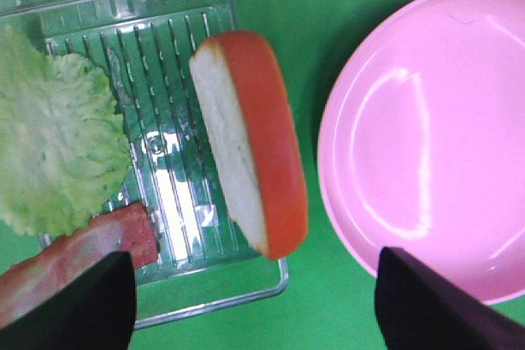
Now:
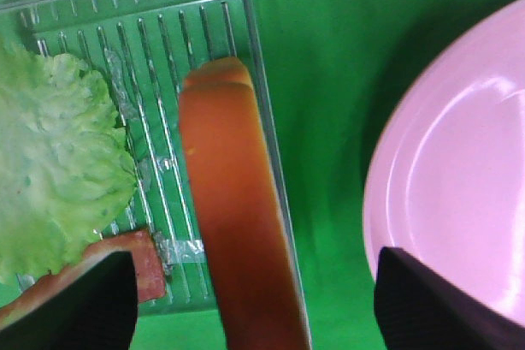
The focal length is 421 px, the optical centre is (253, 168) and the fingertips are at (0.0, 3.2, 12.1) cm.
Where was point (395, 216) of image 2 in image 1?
[340, 176]
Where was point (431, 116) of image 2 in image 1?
[358, 95]
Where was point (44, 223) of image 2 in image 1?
[57, 192]
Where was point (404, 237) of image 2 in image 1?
[348, 191]
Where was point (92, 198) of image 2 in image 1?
[95, 175]
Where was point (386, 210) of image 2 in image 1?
[335, 169]
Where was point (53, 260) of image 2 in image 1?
[66, 224]
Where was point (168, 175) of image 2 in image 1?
[157, 155]
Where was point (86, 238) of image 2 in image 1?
[91, 208]
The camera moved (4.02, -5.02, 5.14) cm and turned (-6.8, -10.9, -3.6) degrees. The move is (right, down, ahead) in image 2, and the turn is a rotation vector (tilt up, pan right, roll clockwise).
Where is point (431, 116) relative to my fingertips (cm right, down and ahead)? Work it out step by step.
Same point in image 1: (358, 95)
Lens distortion: small
Corrected for the turn = (358, 95) rotated by (6.8, 10.9, 3.6) degrees = (460, 45)
Disparity in y = 45 - 116 = -71 px
Pixels from centre = 45 - 168 = -123 px
Depth = (focal length * move down - pixels from centre * move ahead) / disparity = (421 * (-5.02) - (-123) * 5.14) / (-71) = (-2113.42 - (-632.22)) / (-71) = -1481.2 / (-71) = 20.9 cm
Right of the camera = (x - centre x) * depth / focal length = (431 - 253) * 20.9 / 421 = 8.8 cm
Down from the camera = (y - centre y) * depth / focal length = (116 - 168) * 20.9 / 421 = -2.6 cm
Offset = (right, down, depth) - fingertips = (8.8, -2.6, 20.9) - (0.0, 3.2, 12.1) = (8.8, -5.8, 8.8) cm
Is that point where the fingertips would close? no
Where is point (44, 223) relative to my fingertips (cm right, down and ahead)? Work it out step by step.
Same point in image 1: (57, 192)
Lens distortion: small
Corrected for the turn = (57, 192) rotated by (6.8, 10.9, 3.6) degrees = (148, 133)
Disparity in x = 148 - 44 = 104 px
Pixels from centre = 148 - 253 = -105 px
Depth = (focal length * move right - pixels from centre * move ahead) / disparity = (421 * 4.02 - (-105) * 5.14) / 104 = (1692.42 - (-539.7)) / 104 = 2232.12 / 104 = 21.5 cm
Right of the camera = (x - centre x) * depth / focal length = (44 - 253) * 21.5 / 421 = -10.7 cm
Down from the camera = (y - centre y) * depth / focal length = (223 - 168) * 21.5 / 421 = 2.8 cm
Offset = (right, down, depth) - fingertips = (-10.7, 2.8, 21.5) - (0.0, 3.2, 12.1) = (-10.7, -0.4, 9.4) cm
Is that point where the fingertips would close? no
